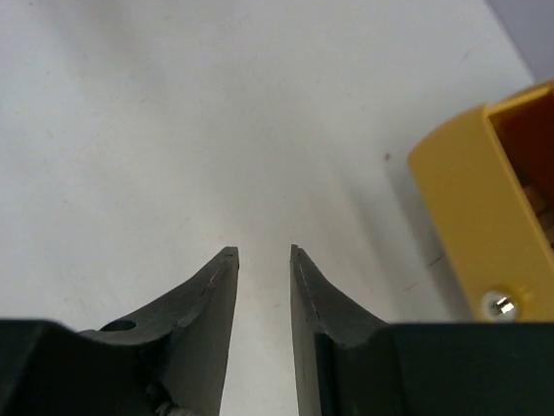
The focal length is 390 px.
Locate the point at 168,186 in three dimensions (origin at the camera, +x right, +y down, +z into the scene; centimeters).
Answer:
(-9.5, -1.8, 33.6)

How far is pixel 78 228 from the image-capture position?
1.035ft

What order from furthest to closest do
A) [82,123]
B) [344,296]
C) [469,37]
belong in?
[469,37] > [82,123] > [344,296]

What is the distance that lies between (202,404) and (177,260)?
24.7 centimetres

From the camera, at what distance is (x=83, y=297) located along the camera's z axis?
0.305 m

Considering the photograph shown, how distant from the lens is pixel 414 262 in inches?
14.27

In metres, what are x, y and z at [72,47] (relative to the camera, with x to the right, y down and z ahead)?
(-0.185, -0.145, 0.347)

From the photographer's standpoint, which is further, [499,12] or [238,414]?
[499,12]

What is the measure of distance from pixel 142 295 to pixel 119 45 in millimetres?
228

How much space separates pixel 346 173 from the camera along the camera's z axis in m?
0.369

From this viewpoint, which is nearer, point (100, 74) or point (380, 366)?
point (380, 366)

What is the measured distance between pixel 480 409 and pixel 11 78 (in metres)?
0.409

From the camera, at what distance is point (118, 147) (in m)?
0.335

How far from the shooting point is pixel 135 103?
347mm

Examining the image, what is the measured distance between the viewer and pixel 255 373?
0.316 meters

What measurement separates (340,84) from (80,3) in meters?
0.257

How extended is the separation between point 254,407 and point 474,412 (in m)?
0.319

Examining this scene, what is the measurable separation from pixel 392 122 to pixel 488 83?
13.2cm

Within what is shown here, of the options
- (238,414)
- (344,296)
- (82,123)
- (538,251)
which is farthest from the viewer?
(82,123)

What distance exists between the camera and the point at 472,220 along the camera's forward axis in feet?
0.758

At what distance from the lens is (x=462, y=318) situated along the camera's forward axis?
1.179ft

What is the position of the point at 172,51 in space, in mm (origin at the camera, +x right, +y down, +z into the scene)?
(-99, -147, 364)
